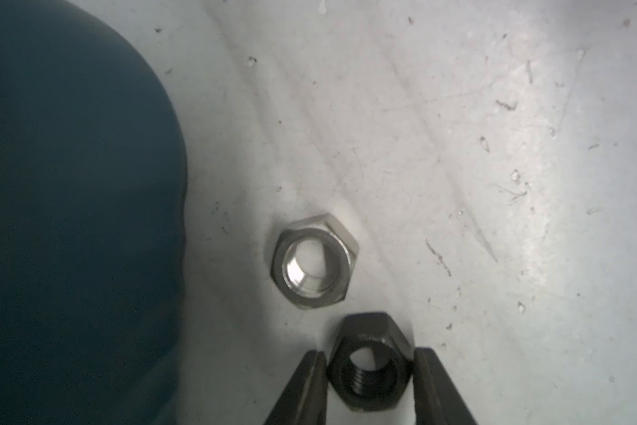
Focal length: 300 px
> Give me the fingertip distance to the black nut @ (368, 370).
0.6 cm
